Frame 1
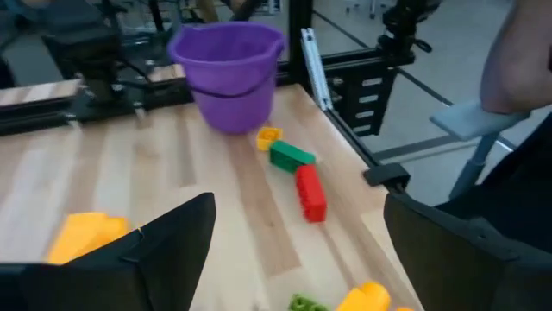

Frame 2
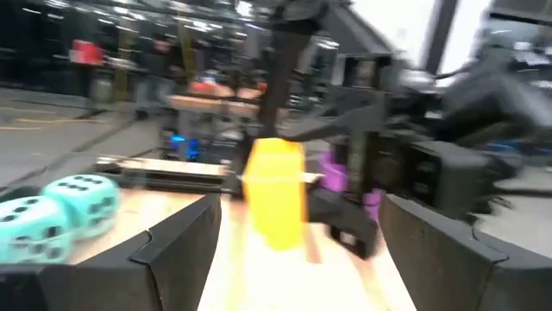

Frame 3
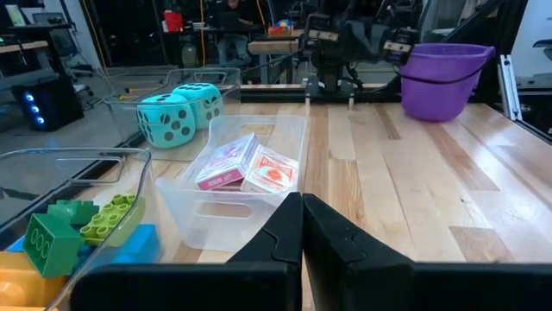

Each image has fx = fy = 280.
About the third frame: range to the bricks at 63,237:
8.7 inches
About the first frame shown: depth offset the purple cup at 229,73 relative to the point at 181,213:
10.3 inches
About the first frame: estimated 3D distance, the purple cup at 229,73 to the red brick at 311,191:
7.0 inches
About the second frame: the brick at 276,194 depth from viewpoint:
6.2 inches
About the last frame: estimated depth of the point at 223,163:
13.7 inches
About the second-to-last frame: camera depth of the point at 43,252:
14.4 inches
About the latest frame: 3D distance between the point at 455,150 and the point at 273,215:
18.9 inches
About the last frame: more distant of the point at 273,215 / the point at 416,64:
the point at 416,64
